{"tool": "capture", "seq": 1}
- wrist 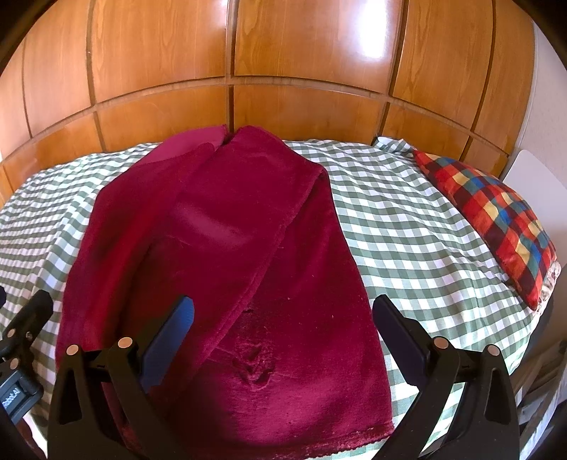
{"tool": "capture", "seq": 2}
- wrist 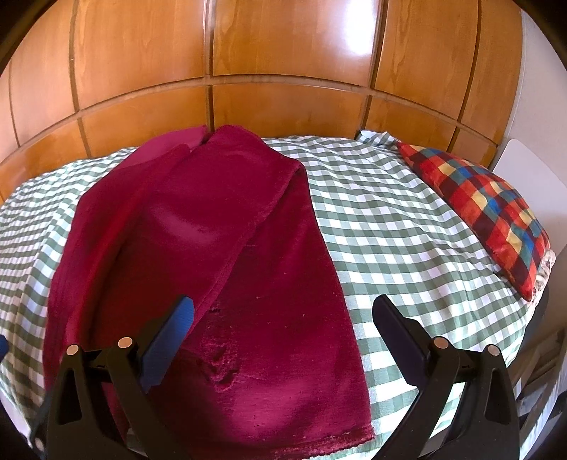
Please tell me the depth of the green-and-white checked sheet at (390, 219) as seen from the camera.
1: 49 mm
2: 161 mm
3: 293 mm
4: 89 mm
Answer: 3
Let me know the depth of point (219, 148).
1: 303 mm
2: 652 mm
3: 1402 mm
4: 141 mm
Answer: 1
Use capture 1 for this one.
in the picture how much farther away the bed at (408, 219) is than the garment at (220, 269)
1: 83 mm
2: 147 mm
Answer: 2
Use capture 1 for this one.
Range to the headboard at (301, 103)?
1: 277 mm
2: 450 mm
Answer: 2
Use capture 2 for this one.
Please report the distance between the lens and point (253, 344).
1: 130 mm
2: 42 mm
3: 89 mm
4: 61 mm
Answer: 1
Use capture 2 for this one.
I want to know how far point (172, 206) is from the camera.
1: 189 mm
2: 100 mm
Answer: 1
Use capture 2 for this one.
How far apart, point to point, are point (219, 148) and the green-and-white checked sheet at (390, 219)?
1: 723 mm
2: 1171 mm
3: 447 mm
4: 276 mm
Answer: 4
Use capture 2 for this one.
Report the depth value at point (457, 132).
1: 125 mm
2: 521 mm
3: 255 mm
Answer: 2
